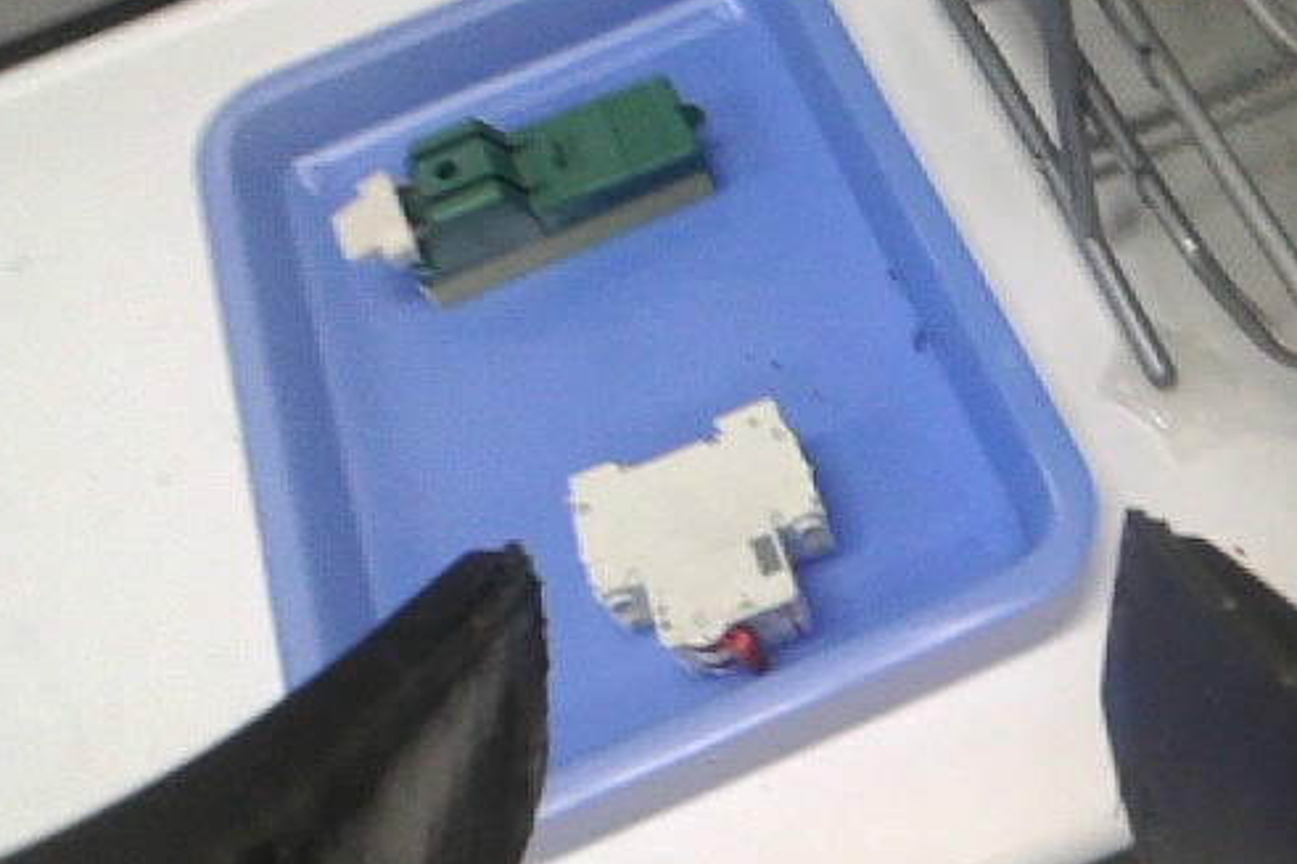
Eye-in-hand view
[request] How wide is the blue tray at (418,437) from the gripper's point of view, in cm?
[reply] 25.5
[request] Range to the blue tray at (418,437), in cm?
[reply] 47.7
